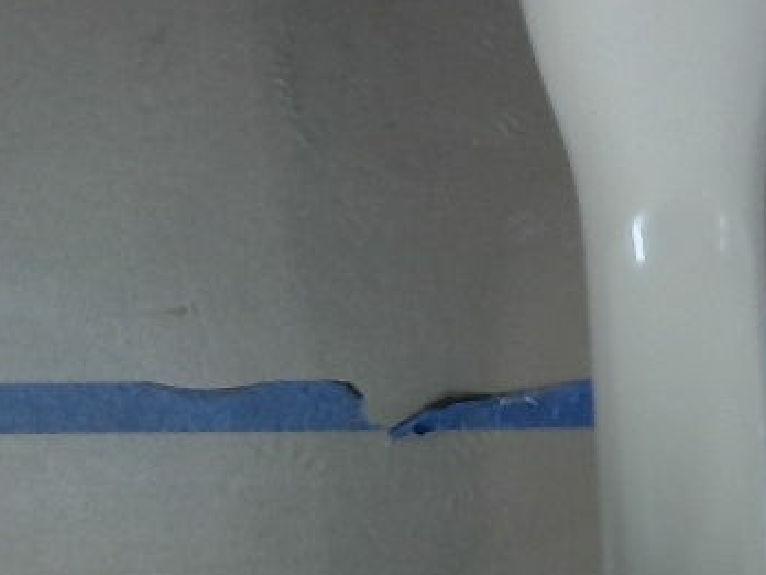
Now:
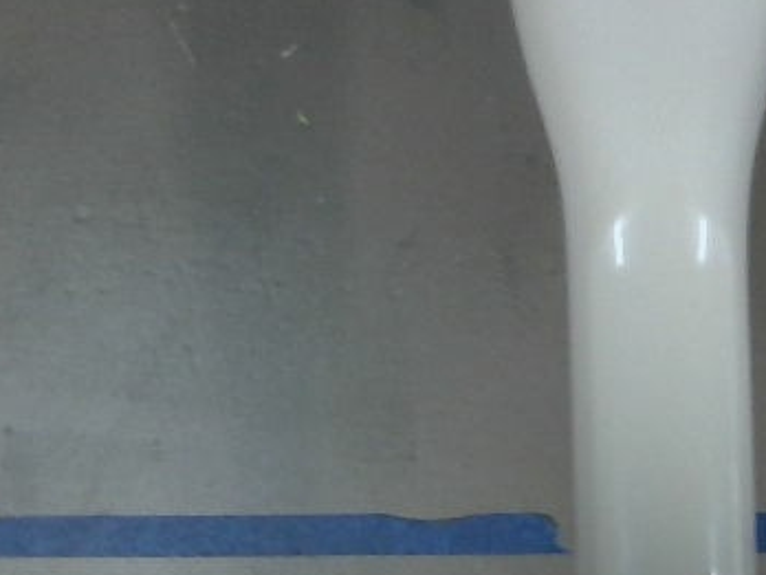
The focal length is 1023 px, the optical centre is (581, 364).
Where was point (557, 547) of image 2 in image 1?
[365, 422]
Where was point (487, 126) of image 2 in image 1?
out of view
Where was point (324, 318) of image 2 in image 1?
[58, 134]
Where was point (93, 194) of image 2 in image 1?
out of view
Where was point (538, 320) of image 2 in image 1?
[326, 139]
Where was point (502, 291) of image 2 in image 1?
[281, 102]
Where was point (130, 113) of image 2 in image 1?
out of view
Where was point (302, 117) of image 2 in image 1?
out of view
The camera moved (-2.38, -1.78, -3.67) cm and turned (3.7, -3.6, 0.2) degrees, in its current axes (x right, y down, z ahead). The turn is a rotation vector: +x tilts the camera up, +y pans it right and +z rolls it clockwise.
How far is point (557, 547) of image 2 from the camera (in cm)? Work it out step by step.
Same point in image 1: (365, 422)
Lens distortion: small
Without the rotation = (365, 422) rotated by (-3.7, 3.6, -0.2) degrees = (431, 488)
Disparity in x = 431 − 557 = -126 px
Pixels from centre = 431 − 581 = -150 px
Depth = (focal length × move right − pixels from centre × move ahead) ÷ disparity = (1023 × (-2.38) − (-150) × (-3.67)) ÷ (-126) = (-2434.74 − 550.5) ÷ (-126) = -2985.24 ÷ (-126) = 23.7 cm
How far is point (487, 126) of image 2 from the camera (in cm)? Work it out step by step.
Same point in image 1: out of view, so can't triangulate
Depth by eye ≈ 20.9 cm
